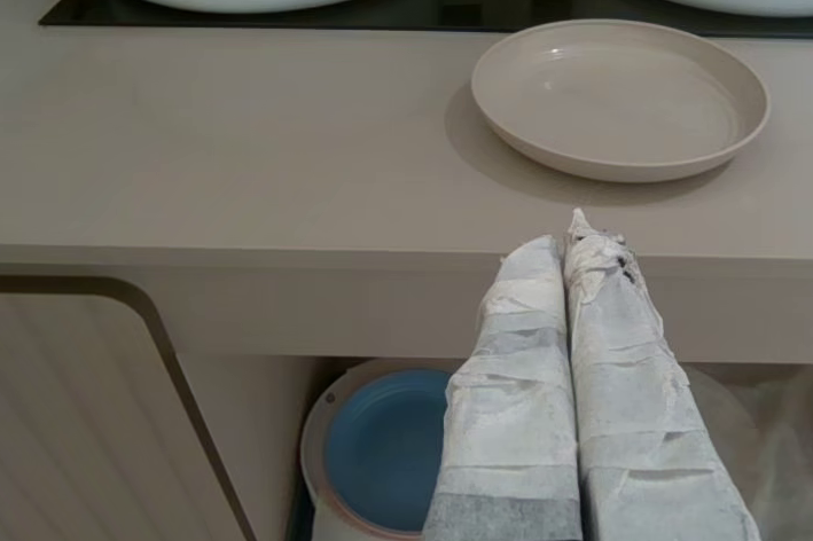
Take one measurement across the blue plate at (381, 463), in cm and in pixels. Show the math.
Physical size ≈ 16.9 cm
Endpoints: (375, 526), (392, 373)
Apparent size = √((392 - 375)² + (526 - 373)²) = 154 px
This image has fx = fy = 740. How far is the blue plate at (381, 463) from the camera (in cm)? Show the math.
Distance from the camera = focal length × physical size / apparent size = 740 × 16.9 / 154 = 81.2 cm
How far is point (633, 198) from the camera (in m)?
0.440
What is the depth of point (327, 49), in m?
0.566
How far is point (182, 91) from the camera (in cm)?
51.8
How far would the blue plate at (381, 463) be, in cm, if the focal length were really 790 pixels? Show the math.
Distance from the camera = focal length × physical size / apparent size = 790 × 16.9 / 154 = 86.7 cm
